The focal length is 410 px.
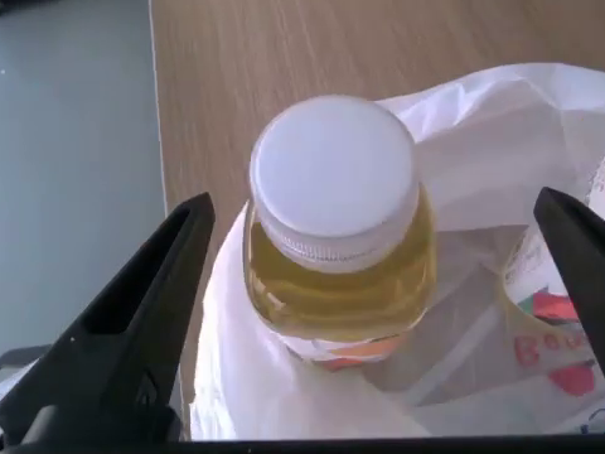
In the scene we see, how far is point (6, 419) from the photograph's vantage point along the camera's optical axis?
65mm

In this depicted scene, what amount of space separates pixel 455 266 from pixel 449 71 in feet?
0.513

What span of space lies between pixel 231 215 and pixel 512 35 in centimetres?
26.5

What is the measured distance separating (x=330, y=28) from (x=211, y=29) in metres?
0.095

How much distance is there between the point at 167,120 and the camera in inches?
11.62

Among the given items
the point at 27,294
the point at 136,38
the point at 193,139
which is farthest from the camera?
the point at 136,38

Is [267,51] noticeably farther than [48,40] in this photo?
No

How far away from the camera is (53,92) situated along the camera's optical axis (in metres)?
1.201

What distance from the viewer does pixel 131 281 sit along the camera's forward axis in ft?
0.300

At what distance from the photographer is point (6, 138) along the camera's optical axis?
1.143 meters

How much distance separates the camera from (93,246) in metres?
0.986

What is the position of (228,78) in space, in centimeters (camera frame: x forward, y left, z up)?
(30.8, 5.4, 11.0)

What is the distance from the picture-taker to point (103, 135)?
1.119m

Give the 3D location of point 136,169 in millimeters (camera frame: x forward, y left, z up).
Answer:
(1064, 412, 144)

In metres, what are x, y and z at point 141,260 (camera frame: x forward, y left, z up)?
(0.096, 0.036, -0.008)

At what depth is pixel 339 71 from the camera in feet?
1.003

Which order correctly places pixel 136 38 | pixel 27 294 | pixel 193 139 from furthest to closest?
pixel 136 38 > pixel 27 294 > pixel 193 139

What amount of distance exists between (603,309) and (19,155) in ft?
4.303

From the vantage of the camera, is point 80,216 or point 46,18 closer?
point 80,216

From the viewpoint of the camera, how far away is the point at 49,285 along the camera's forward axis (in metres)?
0.956

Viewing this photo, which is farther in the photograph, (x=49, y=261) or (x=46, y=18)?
(x=46, y=18)

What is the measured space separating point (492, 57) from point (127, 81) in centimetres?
113.2

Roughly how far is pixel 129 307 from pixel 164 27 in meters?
0.312
